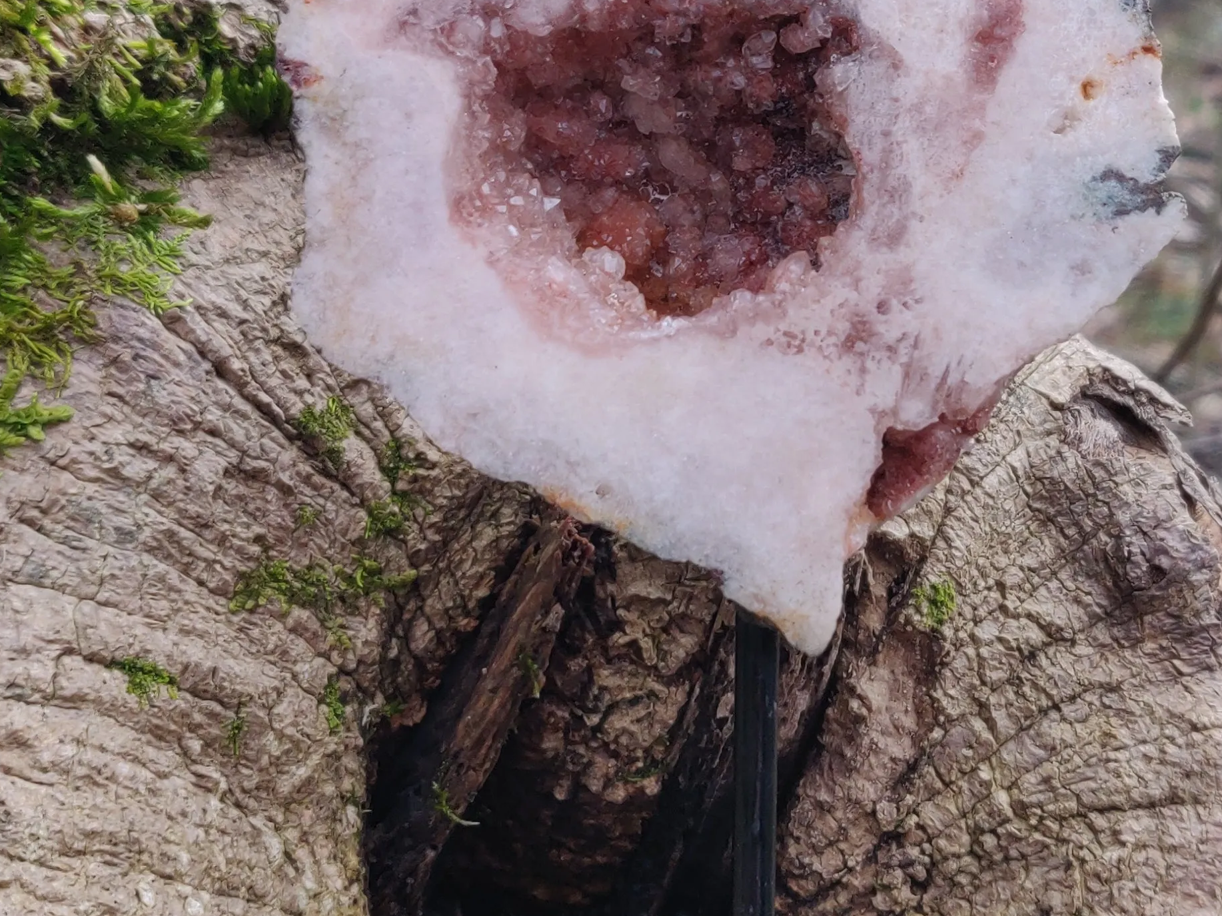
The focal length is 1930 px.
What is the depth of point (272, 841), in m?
0.212
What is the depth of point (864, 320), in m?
0.195
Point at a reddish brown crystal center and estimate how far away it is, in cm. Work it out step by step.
Pixel: (669, 125)
Edge pixels: (434, 28), (853, 185)
Size in the image = sqrt((853 - 434)**2 + (185 - 28)**2) = 447 px
Real size ~ 4.7 cm
Distance = focal length * real size / size in the image = 1930 * 4.7 / 447 = 20.3 cm
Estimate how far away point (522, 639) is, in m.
0.235
